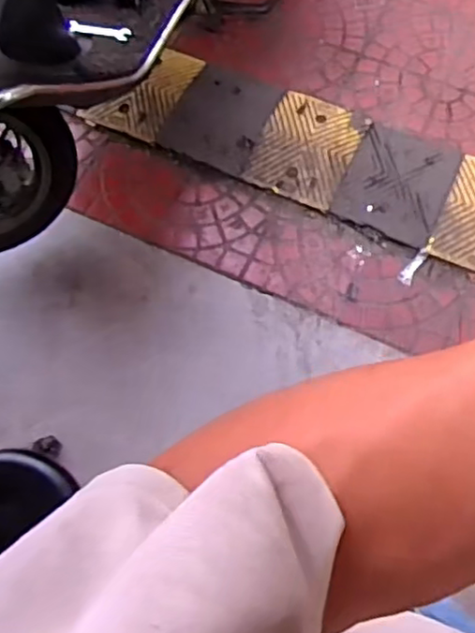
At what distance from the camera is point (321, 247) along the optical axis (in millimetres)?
1541

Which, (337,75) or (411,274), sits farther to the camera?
(337,75)

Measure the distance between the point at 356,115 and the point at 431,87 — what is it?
23.6 cm

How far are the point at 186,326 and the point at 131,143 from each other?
1.748 feet

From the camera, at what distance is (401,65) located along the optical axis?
169.5 cm

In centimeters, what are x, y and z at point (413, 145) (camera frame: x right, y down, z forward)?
(44.8, -43.3, 158.5)

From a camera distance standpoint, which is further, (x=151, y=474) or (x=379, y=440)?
(x=151, y=474)

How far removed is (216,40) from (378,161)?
60.1 centimetres

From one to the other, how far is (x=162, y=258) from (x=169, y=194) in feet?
0.655

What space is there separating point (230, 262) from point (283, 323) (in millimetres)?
193

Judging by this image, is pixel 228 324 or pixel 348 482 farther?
pixel 228 324

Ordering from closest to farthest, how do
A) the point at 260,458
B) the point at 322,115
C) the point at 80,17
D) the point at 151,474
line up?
1. the point at 260,458
2. the point at 151,474
3. the point at 80,17
4. the point at 322,115

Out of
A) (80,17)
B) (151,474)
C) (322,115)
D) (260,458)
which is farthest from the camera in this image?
(322,115)

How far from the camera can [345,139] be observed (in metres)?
1.600

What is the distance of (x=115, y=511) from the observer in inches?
9.19

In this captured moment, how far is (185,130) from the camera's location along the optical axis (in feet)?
5.504

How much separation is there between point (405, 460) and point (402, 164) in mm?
1437

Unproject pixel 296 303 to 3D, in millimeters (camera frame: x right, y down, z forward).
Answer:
(140, -31, 1511)

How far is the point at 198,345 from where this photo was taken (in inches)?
59.79

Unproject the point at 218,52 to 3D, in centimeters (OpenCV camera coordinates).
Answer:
(-5.0, -72.8, 174.7)

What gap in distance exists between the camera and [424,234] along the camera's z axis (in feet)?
4.922

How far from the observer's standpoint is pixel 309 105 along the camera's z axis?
165.2cm

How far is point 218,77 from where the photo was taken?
1716mm
